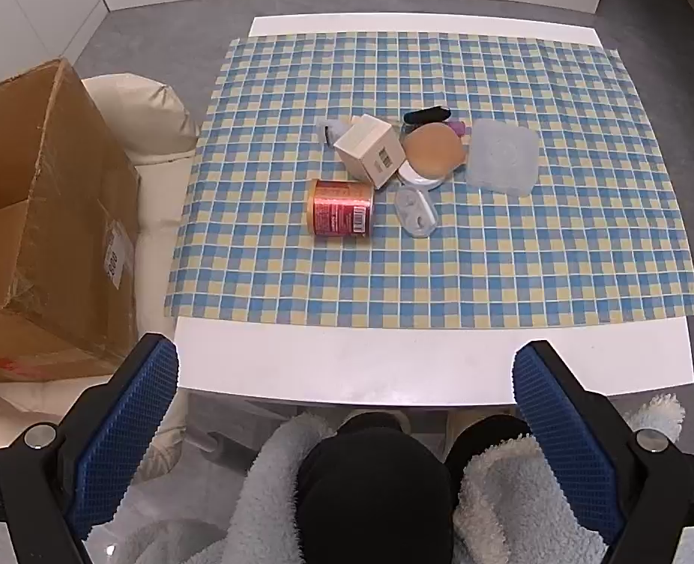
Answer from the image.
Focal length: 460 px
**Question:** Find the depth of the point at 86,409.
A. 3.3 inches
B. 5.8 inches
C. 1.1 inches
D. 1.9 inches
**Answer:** A

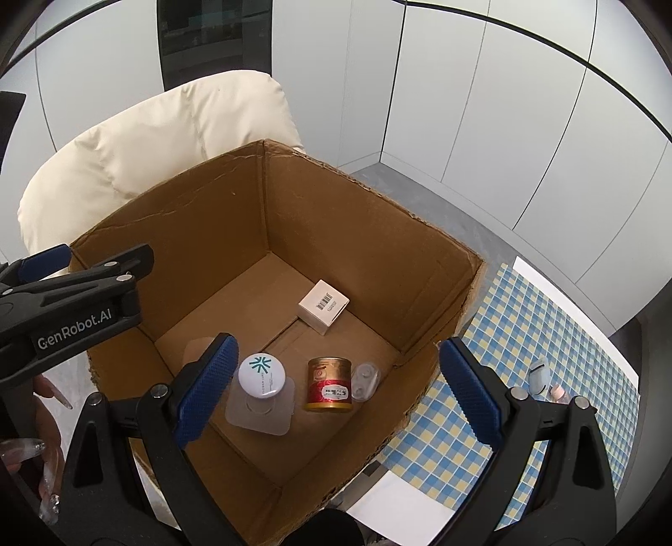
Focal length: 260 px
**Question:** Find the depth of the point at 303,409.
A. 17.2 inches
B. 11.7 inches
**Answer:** B

